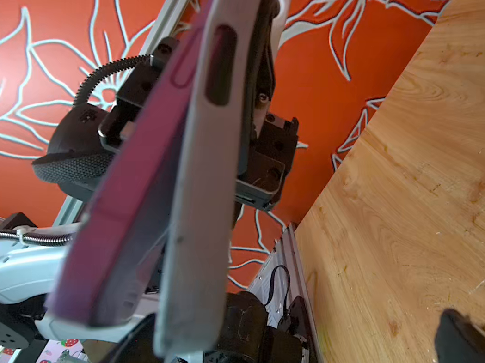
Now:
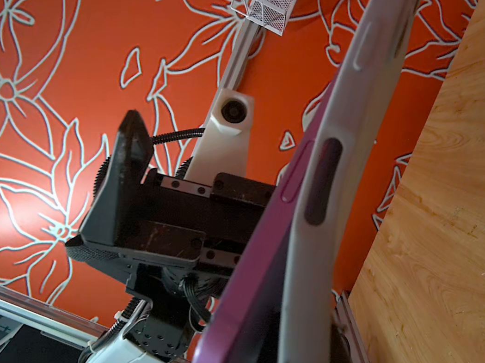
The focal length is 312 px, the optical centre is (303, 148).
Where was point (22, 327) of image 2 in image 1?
out of view
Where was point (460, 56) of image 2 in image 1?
[457, 1]
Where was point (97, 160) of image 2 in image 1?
[15, 40]
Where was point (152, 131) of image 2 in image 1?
[90, 18]
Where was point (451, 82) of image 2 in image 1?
[441, 28]
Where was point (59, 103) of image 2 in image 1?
out of view
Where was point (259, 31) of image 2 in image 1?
out of view
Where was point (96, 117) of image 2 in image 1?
out of view
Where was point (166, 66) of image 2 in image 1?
out of view
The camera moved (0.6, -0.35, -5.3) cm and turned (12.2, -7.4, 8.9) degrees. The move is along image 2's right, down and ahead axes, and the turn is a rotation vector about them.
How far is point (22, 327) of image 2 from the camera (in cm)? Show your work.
In image 1: out of view, so can't triangulate
Depth ≈ 70.3 cm
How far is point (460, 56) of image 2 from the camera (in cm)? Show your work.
In image 1: (457, 1)
Lens distortion: small, but non-square pixels can throw off triangulation
Depth ≈ 63.7 cm
